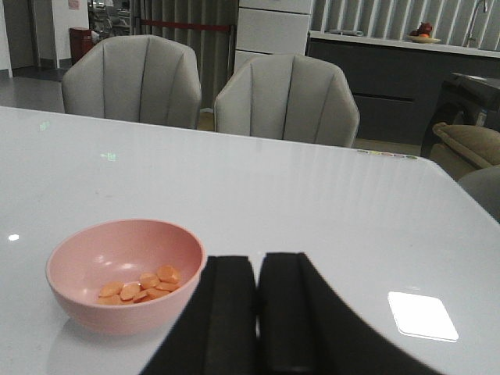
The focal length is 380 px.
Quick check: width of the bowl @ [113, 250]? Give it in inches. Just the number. 5.1
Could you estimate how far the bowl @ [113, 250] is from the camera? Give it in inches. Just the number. 15.8
